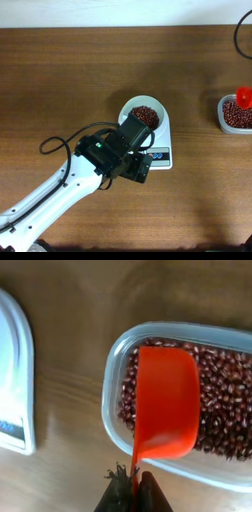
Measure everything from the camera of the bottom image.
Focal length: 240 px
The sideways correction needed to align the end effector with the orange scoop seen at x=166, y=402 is 12 mm right.
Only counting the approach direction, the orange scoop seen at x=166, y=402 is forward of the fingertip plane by 17 mm.
